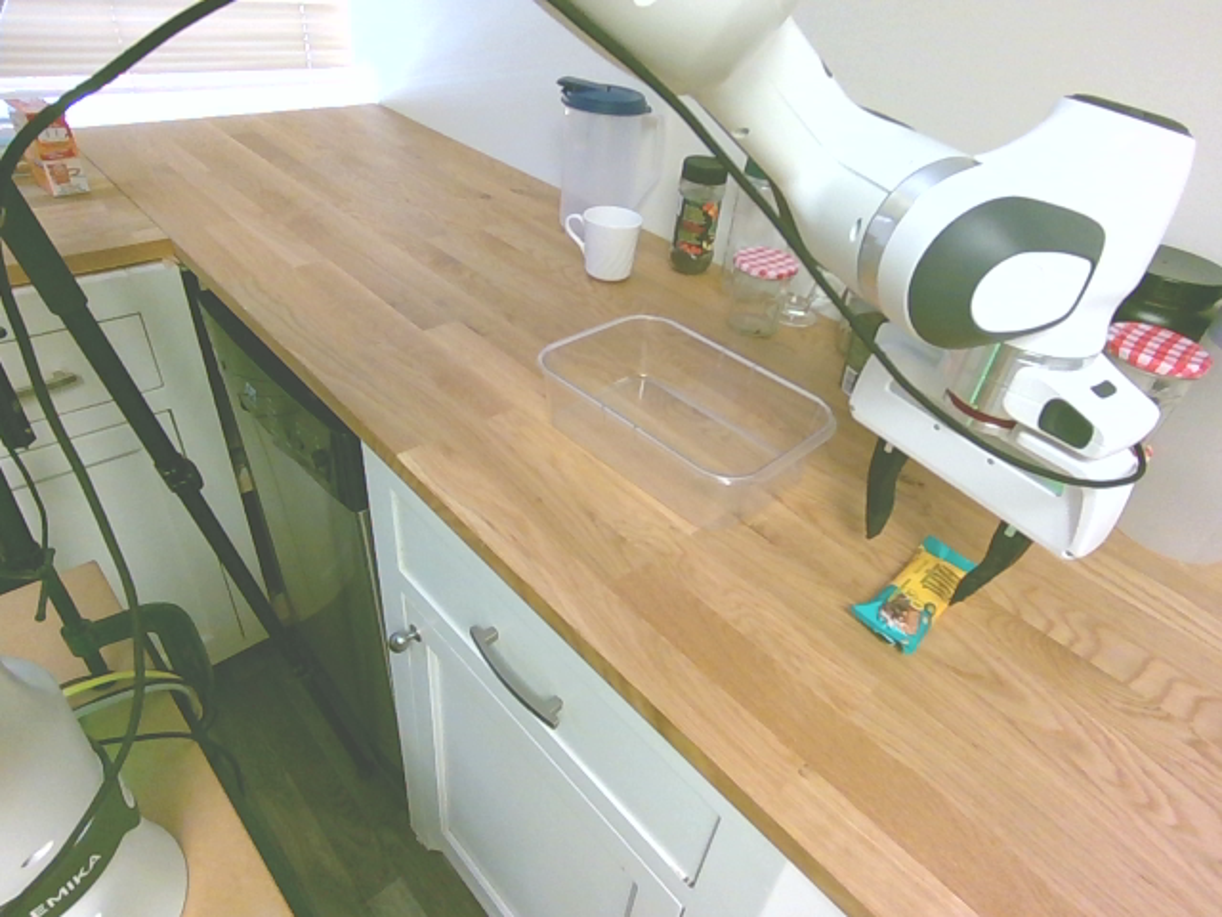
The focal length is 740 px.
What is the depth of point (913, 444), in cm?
55.0
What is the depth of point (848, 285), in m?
0.45
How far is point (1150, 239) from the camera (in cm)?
39.5
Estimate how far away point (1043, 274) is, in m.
0.37
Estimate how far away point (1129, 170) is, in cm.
37.3
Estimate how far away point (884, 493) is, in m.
0.59
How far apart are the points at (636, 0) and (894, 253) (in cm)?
20.3
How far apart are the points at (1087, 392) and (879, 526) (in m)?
0.21
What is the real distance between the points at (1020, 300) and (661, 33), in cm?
23.6
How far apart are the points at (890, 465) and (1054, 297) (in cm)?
22.1
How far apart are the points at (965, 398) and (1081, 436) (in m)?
0.07
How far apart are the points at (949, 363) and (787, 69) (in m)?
0.21
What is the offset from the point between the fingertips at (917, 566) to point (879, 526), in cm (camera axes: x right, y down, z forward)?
-2.6, -3.1, 1.5
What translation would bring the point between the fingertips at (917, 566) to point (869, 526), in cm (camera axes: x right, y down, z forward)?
-3.3, -3.1, 1.6
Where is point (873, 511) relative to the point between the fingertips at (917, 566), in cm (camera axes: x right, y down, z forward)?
-3.3, -4.5, 0.8
